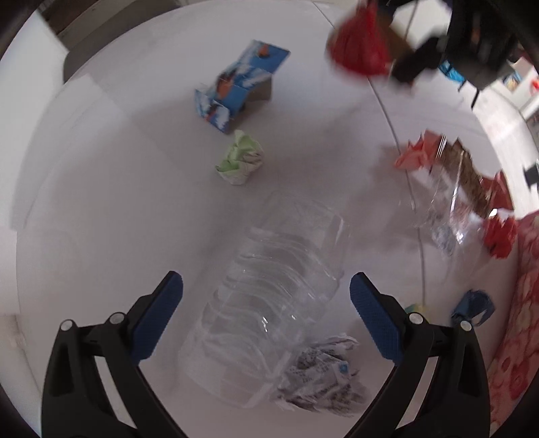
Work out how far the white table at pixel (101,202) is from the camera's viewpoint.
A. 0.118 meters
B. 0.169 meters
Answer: B
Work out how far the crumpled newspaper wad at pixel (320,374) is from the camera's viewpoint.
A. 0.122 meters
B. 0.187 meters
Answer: A
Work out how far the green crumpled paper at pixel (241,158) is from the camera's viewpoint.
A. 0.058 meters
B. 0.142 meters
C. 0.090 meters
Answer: B
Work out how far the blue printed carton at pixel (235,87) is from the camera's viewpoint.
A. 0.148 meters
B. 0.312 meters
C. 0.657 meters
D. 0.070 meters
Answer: A
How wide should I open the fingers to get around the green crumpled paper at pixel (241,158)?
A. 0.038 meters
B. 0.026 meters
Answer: B
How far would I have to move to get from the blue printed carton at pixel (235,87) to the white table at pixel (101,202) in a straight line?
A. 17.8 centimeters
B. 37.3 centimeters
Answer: A
